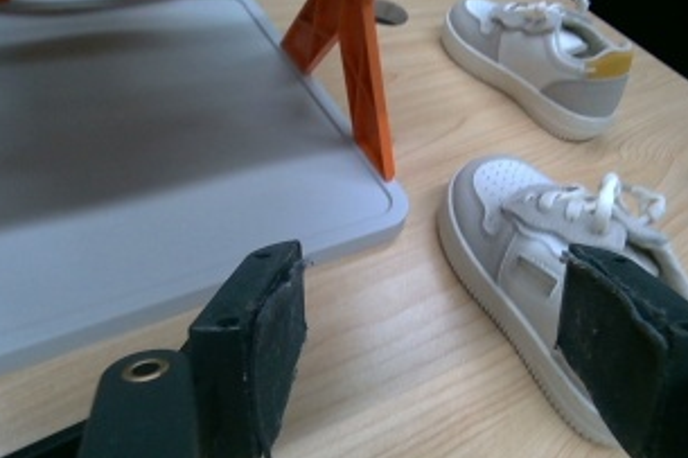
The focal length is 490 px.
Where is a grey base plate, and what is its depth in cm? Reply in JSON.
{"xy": [131, 150], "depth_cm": 25.9}
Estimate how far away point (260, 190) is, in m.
0.258
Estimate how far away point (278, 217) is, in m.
0.249
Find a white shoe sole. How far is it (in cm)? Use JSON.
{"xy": [574, 404], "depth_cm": 21.1}
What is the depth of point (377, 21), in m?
0.418
